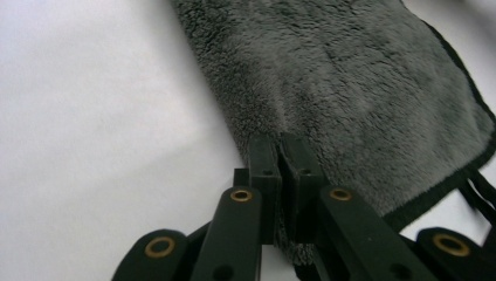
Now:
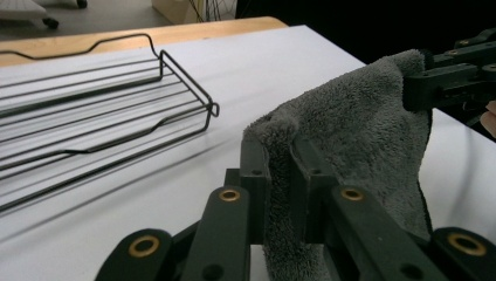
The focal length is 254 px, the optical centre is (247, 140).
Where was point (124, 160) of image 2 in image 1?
out of view
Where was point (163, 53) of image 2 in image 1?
out of view
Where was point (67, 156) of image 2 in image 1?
out of view
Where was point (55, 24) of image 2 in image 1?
out of view
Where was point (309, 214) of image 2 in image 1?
on the gripper
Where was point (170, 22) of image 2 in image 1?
out of view
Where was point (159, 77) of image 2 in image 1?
out of view
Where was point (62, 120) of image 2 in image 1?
out of view
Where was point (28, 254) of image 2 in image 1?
out of view
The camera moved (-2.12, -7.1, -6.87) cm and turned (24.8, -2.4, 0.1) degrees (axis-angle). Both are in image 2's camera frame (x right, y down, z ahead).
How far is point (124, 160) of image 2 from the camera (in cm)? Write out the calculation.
Match in image 1: out of view, so can't triangulate
Depth by eye ≈ 23.8 cm
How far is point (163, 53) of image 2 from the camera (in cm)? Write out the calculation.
Match in image 1: out of view, so can't triangulate
Depth by eye ≈ 30.8 cm
